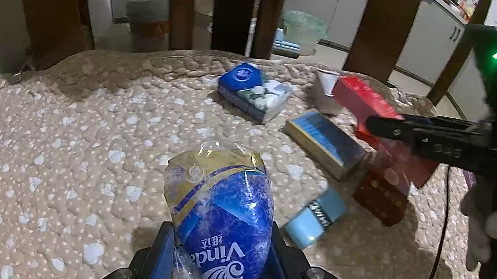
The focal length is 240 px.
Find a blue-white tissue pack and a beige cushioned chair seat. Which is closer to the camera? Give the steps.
Blue-white tissue pack: pixel (253, 91), depth ≈ 25.1 cm
Beige cushioned chair seat: pixel (64, 147), depth ≈ 21.6 cm
Depths: 21.6 < 25.1
Closer: beige cushioned chair seat
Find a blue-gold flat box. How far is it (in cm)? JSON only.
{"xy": [324, 142], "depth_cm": 22.7}
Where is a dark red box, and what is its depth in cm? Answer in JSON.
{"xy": [379, 196], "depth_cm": 18.8}
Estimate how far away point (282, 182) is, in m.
0.209
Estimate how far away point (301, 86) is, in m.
0.307
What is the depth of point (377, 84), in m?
0.312
